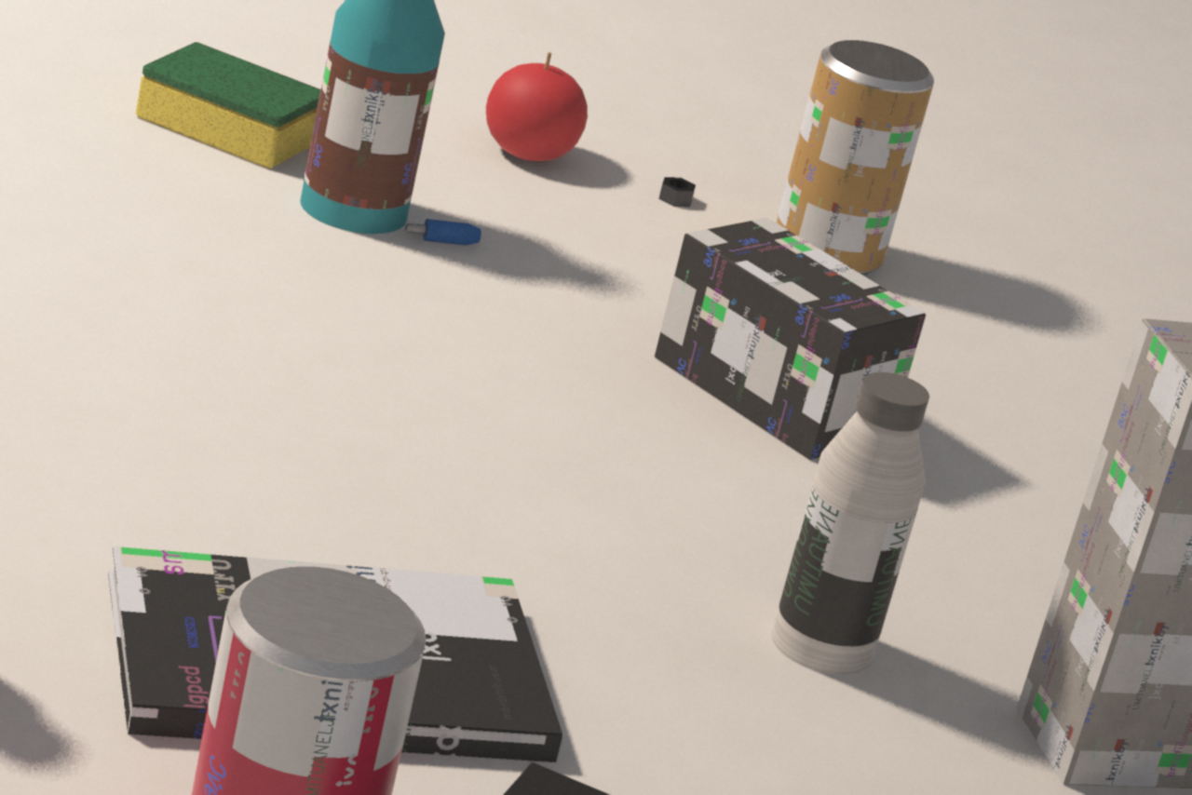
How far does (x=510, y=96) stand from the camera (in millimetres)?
1857

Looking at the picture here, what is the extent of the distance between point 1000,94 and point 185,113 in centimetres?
62.2

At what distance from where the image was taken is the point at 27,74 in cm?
184.1

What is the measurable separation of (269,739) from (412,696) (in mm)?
57

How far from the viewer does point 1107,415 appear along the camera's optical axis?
5.717ft

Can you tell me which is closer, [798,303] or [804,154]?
[798,303]

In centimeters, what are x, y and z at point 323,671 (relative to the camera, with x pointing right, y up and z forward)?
(-9.7, -9.8, 114.5)

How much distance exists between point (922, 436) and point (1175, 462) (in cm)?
35.6

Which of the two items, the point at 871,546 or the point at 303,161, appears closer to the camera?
the point at 871,546

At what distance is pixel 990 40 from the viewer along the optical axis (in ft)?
7.420

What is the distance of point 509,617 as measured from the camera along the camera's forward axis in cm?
139.0

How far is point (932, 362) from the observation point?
5.759ft

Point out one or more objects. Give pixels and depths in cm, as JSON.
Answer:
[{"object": "can", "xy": [856, 151], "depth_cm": 179.4}, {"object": "plug", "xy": [446, 232], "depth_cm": 175.0}]

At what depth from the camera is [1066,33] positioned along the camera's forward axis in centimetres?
231.3

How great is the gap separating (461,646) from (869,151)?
0.539 m

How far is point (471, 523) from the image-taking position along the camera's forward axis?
1486 millimetres

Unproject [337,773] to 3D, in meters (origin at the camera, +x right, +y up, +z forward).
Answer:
(-0.094, -0.137, 1.166)

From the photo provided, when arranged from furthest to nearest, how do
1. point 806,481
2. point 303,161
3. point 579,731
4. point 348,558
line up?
point 303,161, point 806,481, point 348,558, point 579,731
